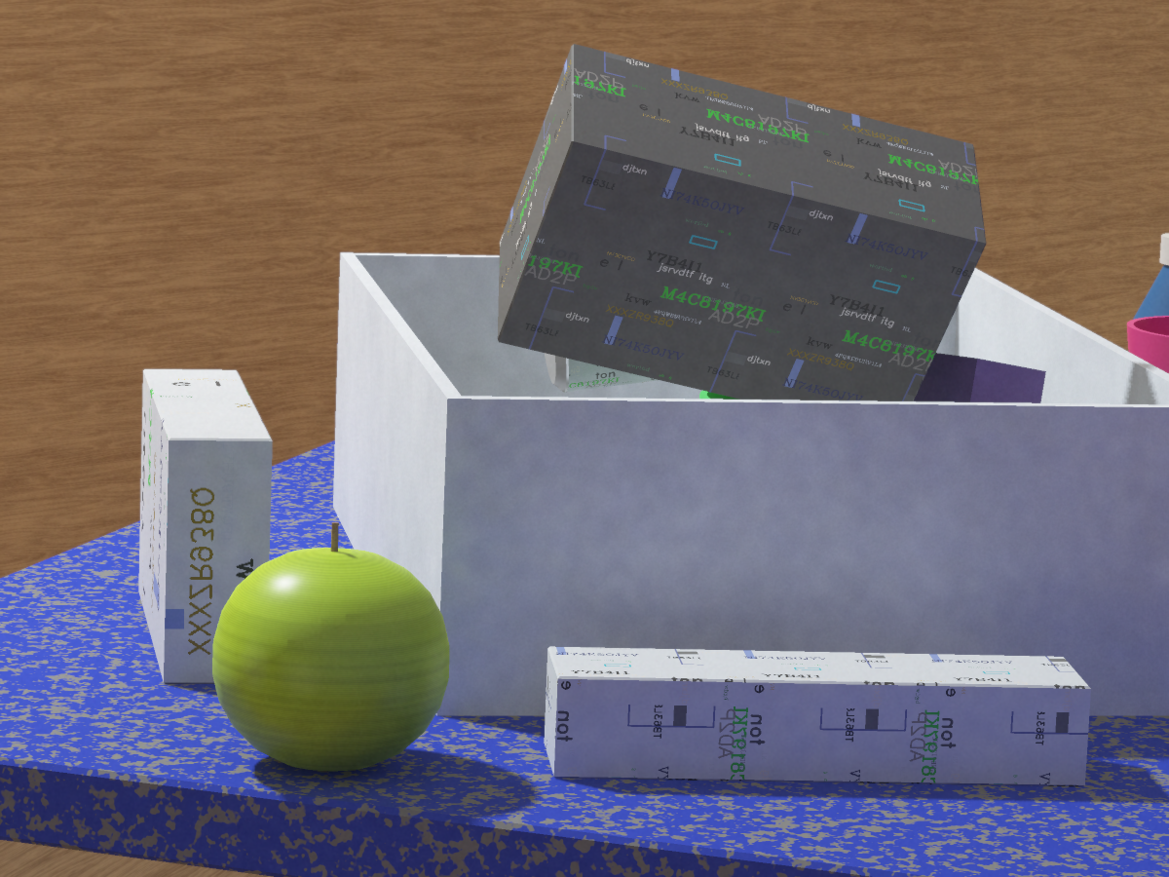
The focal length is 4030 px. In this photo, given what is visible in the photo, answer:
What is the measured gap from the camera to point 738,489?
4.937ft

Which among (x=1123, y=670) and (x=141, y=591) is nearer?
(x=1123, y=670)

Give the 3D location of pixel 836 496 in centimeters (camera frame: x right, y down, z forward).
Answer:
(9.4, 2.2, 151.1)

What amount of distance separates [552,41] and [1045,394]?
4.272 m

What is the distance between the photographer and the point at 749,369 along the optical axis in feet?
5.345

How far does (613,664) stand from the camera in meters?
1.435

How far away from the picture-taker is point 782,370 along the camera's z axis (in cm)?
163.0

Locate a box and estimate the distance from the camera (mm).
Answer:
(199, 510), 1524 mm

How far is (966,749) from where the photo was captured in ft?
4.692

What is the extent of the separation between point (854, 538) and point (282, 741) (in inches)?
9.83

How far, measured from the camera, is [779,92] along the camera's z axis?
6.353 metres

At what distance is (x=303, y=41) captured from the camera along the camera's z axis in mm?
5649

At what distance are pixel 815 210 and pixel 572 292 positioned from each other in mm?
104

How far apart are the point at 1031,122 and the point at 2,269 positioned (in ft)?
6.999

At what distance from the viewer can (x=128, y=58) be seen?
5437 mm

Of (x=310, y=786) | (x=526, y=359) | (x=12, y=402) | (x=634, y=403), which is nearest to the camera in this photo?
(x=310, y=786)

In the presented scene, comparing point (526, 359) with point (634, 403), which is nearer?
point (634, 403)

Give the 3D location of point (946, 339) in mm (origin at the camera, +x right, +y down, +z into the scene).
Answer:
(172, -47, 1917)
